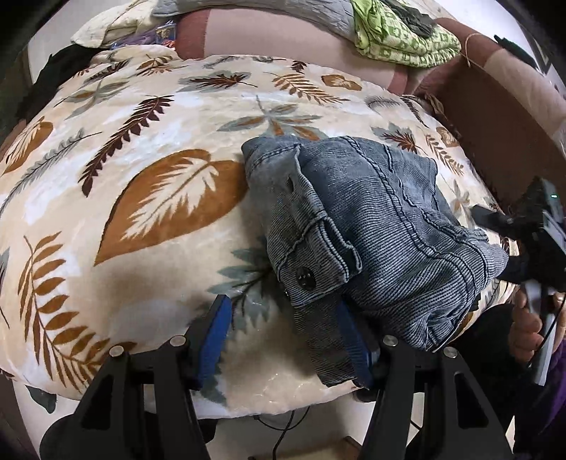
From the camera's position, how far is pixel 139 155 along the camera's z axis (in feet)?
0.639

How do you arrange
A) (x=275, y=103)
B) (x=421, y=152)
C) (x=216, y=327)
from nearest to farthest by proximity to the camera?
1. (x=216, y=327)
2. (x=275, y=103)
3. (x=421, y=152)

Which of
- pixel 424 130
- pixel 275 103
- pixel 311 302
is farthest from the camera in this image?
pixel 424 130

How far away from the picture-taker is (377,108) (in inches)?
16.29

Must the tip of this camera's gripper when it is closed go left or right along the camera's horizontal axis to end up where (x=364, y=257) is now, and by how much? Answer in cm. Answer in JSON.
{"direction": "right", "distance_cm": 4.4}

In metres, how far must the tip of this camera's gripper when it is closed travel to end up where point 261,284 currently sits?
0.036

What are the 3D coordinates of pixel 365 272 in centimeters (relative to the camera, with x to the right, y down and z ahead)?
(4.4, 1.5, 10.7)

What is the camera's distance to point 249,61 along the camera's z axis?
15.82 inches

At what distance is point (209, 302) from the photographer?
0.482ft

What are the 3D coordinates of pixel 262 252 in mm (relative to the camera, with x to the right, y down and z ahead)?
(-16, 7, 173)

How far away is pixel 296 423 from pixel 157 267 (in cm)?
55.2

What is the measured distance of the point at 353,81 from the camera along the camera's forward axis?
48.3cm

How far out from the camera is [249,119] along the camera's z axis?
0.877 feet

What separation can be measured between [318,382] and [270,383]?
39 mm

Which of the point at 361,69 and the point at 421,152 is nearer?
the point at 421,152

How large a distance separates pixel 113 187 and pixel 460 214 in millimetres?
503

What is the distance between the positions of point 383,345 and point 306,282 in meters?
0.062

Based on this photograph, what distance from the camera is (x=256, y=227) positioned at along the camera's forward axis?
7.19 inches

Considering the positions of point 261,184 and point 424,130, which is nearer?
point 261,184

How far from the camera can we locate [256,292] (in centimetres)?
15.9

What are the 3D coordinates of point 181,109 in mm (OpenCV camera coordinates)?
(-148, -197, 250)

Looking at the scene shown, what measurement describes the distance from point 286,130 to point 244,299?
233mm

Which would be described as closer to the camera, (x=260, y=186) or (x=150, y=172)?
(x=260, y=186)

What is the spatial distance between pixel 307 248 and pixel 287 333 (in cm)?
7.2

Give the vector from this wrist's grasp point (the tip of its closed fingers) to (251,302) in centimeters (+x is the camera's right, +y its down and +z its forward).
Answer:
(-2.2, 0.9, 2.5)

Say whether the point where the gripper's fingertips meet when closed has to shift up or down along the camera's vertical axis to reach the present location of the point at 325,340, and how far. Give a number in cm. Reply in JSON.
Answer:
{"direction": "down", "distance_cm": 2.6}

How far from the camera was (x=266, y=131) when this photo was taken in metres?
0.261
